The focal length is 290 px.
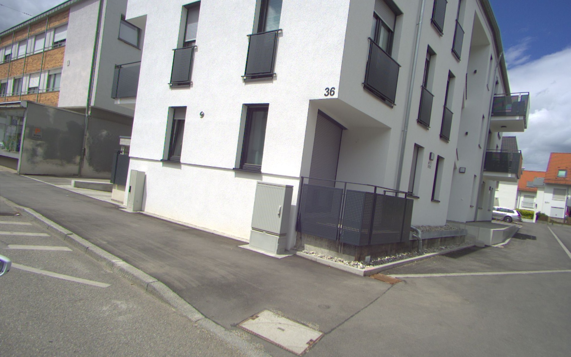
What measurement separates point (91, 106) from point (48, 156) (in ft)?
10.7

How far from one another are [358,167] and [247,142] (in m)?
3.17

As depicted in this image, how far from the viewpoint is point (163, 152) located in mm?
8777

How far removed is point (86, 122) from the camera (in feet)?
52.4

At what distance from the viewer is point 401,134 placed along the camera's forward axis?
8134 millimetres

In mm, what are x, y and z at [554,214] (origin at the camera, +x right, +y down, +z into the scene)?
(40470, 4089, 44403)

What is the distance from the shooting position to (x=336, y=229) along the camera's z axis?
5.92 metres

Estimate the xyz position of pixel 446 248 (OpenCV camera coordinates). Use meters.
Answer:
(5.06, 1.90, 9.27)

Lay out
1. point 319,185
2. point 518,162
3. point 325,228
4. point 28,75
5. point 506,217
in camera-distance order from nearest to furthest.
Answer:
1. point 325,228
2. point 319,185
3. point 518,162
4. point 28,75
5. point 506,217

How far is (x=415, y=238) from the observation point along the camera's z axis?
7.69 meters

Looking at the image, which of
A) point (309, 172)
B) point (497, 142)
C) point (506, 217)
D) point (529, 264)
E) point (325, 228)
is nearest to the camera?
point (325, 228)

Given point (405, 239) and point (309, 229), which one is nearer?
point (309, 229)

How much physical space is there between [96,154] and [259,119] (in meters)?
13.7

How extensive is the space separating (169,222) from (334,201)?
476 cm

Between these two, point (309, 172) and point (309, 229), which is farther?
point (309, 172)

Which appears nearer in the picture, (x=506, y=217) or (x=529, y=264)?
(x=529, y=264)

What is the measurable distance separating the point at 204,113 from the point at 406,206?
5.64 metres

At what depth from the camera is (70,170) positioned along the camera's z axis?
15.7m

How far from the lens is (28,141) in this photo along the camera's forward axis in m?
14.1

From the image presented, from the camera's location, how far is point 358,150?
325 inches

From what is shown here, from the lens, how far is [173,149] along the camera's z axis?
8920 millimetres

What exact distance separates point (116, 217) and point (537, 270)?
11555 mm

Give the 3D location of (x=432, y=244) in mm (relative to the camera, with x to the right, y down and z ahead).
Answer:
(4358, 1666, 8767)
